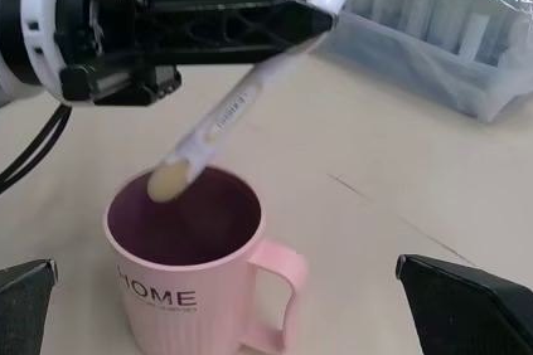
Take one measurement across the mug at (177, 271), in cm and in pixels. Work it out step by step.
True size ≈ 8.3 cm
Edges: (119, 286), (279, 245)
Size in pixels = √((279 - 119)² + (286 - 245)²) = 165 px
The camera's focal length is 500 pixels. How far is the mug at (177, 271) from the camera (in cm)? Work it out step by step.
Depth = focal length × true size / size in pixels = 500 × 8.3 / 165 = 25.2 cm
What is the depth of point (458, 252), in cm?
35.3
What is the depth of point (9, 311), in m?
0.079
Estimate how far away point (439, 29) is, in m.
0.492
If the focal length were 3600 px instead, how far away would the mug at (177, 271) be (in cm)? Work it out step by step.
Depth = focal length × true size / size in pixels = 3600 × 8.3 / 165 = 181.1 cm
